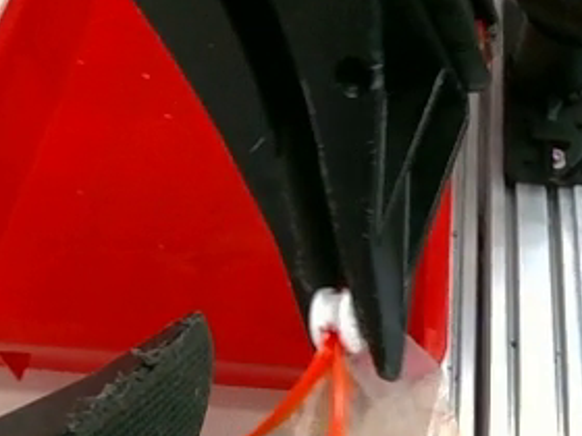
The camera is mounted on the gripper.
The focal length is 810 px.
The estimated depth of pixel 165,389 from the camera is 0.127 meters.
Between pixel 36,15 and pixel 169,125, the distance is 0.110 meters.
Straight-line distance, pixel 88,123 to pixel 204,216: 0.115 meters.
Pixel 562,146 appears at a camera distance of 0.557 meters.
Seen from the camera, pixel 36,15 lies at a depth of 0.569 meters.
